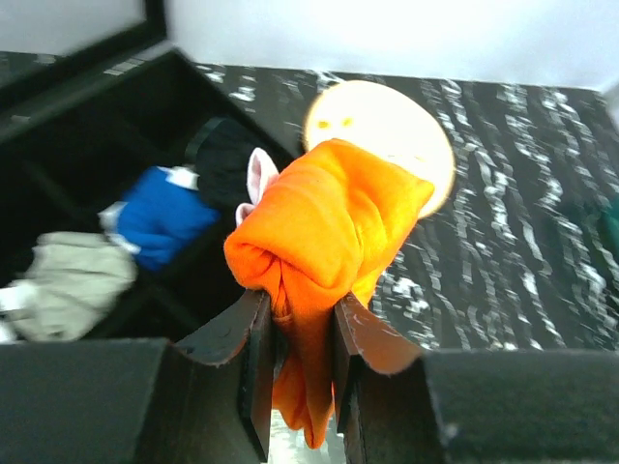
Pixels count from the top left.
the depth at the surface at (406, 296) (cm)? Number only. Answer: 43.2
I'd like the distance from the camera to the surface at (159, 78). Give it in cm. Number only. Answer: 36.7
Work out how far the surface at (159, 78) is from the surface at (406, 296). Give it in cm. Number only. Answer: 34.8
